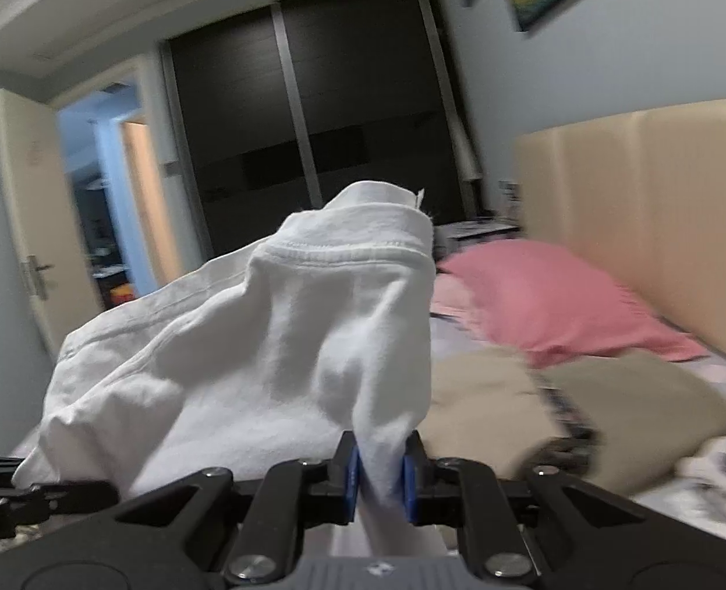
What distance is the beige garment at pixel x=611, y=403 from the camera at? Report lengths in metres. Roughly 0.590 metres from the viewpoint.
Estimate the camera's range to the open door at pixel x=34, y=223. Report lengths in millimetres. 1786 millimetres from the camera.
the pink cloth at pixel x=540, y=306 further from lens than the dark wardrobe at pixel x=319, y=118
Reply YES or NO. NO
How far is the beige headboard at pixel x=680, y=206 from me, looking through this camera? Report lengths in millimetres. That's 717 millimetres.
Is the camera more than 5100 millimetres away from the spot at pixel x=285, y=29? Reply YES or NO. NO
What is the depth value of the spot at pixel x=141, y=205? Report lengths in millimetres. Around 3218 millimetres.
